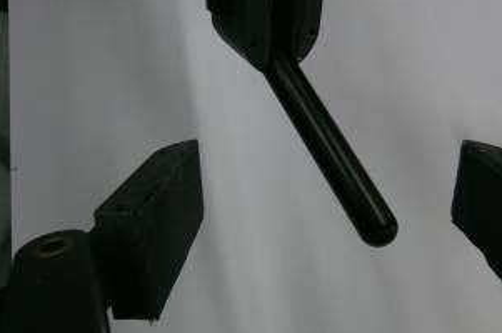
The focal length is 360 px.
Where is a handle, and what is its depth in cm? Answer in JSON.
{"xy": [352, 185], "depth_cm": 10.8}
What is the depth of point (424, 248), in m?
0.243
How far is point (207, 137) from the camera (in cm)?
21.0
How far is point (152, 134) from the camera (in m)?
0.199
